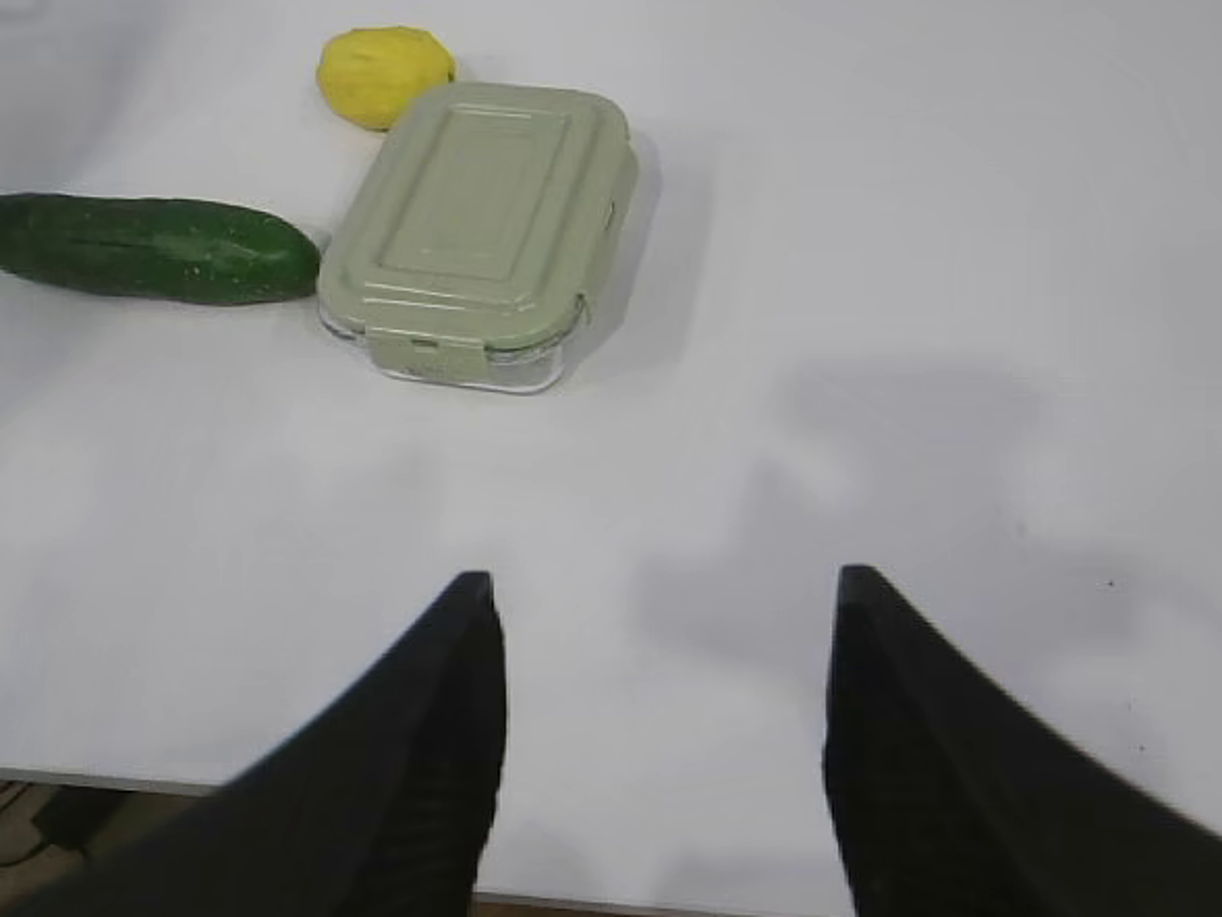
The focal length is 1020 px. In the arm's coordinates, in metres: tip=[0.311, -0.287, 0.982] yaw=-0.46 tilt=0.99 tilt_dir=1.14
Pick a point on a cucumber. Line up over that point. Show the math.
Cucumber: at (169, 249)
Going straight down, the gripper lands at: (677, 903)
Offset right in the image ≈ -0.210 m
Offset up in the image ≈ 0.255 m
Image right, in the arm's axes = (cos(yaw), sin(yaw)) = (cos(-0.46), sin(-0.46)) = (0.896, -0.444)
Image up, in the arm's axes = (-sin(yaw), cos(yaw)) = (0.444, 0.896)
Move = offset right · image right + offset up · image up = -0.210 · (0.896, -0.444) + 0.255 · (0.444, 0.896) = (-0.075, 0.322) m
New position = tip + move = (0.311, -0.287) + (-0.075, 0.322) = (0.236, 0.035) m
Distance to move = √((-0.075)² + 0.322²) = 0.331 m
Lined up to begin with (within 0.02 m)? 0.331 ≥ 0.02, so no
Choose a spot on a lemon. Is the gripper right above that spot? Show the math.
Lemon: at (376, 69)
Going straight down, the gripper lands at: (677, 903)
Offset right in the image ≈ -0.138 m
Offset up in the image ≈ 0.368 m
Image right, in the arm's axes = (cos(yaw), sin(yaw)) = (cos(-0.46), sin(-0.46)) = (0.896, -0.444)
Image up, in the arm's axes = (-sin(yaw), cos(yaw)) = (0.444, 0.896)
Move = offset right · image right + offset up · image up = -0.138 · (0.896, -0.444) + 0.368 · (0.444, 0.896) = (0.040, 0.391) m
New position = tip + move = (0.311, -0.287) + (0.040, 0.391) = (0.351, 0.104) m
Distance to move = √(0.040² + 0.391²) = 0.393 m
Lined up (within 0.02 m)? 0.393 ≥ 0.02, so no
